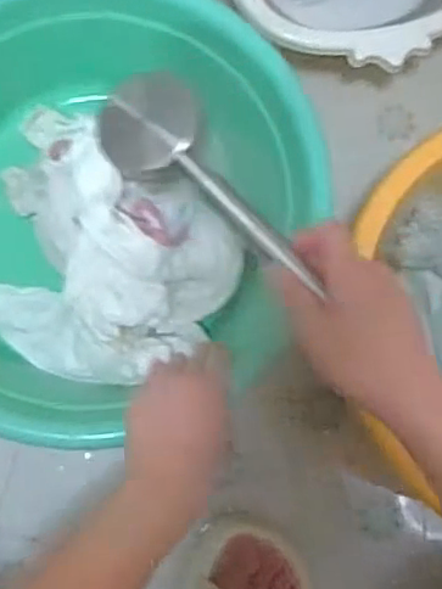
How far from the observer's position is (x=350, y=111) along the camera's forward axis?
74.8 centimetres

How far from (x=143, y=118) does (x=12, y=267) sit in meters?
0.284

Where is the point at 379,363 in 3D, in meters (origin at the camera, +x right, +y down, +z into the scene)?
(0.090, 0.037, 0.434)

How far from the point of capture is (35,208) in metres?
0.649

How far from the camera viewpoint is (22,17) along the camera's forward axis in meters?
0.578

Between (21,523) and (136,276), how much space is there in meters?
0.257

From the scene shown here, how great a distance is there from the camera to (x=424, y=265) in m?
0.620

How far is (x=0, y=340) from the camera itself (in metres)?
0.661

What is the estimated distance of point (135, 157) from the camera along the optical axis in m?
0.517

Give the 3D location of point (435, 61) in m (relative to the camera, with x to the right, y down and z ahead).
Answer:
(0.223, -0.246, 0.749)

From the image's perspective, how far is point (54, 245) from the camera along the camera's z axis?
640mm

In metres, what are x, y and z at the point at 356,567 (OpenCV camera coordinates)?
(0.121, 0.247, 0.716)

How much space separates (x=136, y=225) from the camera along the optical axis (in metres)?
0.586

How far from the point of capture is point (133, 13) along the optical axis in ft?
1.934

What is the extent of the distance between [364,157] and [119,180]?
0.290 meters

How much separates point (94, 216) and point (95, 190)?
0.026 m
